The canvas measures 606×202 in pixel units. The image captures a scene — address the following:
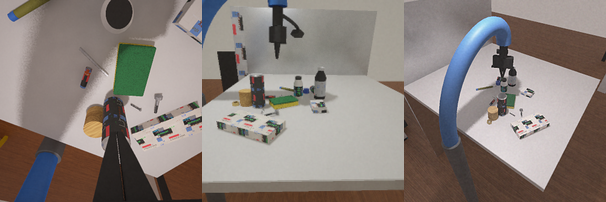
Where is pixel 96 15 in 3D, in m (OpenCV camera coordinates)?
(-0.008, -0.156, 0.225)

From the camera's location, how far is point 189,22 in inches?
7.90

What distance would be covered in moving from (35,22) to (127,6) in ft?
0.622

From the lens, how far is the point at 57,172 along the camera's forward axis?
2368mm

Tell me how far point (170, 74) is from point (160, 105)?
0.086m

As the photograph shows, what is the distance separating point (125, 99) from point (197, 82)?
0.178 m

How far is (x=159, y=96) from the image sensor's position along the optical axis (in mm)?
295

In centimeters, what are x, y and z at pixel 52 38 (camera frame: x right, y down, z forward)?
(-9.5, -12.5, 25.0)

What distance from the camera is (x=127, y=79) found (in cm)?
26.2

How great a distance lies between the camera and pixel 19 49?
0.870ft

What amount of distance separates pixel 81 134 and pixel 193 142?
374 mm

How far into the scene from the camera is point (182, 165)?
210.7cm

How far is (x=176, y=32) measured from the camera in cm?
23.2

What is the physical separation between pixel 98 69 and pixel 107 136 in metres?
0.151

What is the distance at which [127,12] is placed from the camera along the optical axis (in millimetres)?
136

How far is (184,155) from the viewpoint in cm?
43.9

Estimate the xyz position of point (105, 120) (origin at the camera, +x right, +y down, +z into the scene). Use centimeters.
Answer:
(1.0, 3.9, 25.0)

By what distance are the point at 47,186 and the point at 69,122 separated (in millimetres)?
188
